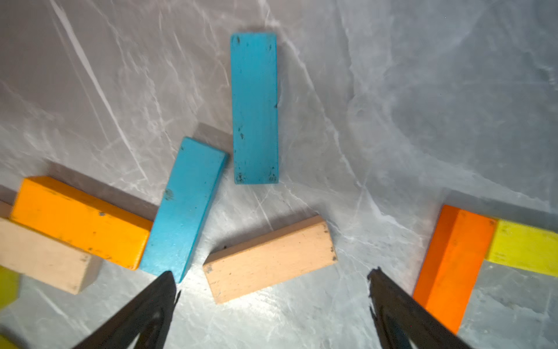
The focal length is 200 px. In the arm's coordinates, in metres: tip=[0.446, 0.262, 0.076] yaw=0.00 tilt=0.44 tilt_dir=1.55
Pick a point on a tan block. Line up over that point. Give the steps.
Tan block: pixel (270, 259)
Where the gripper would land: (274, 247)
Offset right in the picture ≈ -0.002 m
Offset up in the picture ≈ -0.008 m
Picture right, in the arm's axes = (cos(yaw), sin(yaw)) = (cos(0.00), sin(0.00)) = (1.000, 0.000)
Picture up, in the arm's axes = (-sin(yaw), cos(yaw)) = (0.000, 1.000)
Move = offset right × picture right + offset up × picture up = -0.002 × (1.000, 0.000) + (-0.008) × (0.000, 1.000) = (-0.002, -0.008) m
Goal = tip + move = (0.446, 0.262) + (-0.002, -0.008) = (0.444, 0.254) m
Distance to move = √((-0.002)² + (-0.008)²) = 0.008 m
Lined up before moving (within 0.02 m)? 0.008 < 0.02, so yes
